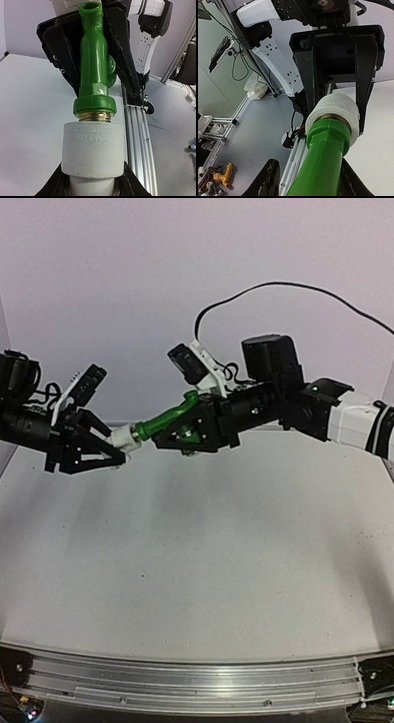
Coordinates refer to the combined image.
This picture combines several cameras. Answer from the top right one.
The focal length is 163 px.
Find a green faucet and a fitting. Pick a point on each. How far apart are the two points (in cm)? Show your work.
Green faucet: at (324, 169), depth ~ 6.2 cm
Fitting: at (335, 112), depth ~ 10.4 cm
Difference across the image ~ 2.1 cm
Depth difference = 10.4 - 6.2 = 4.2 cm
Straight-line distance = sqrt(difference across the image**2 + depth difference**2) = sqrt(2.1**2 + 4.2**2) = 4.7 cm
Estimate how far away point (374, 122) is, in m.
0.49
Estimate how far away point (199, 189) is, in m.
0.49
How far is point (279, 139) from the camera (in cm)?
60.2
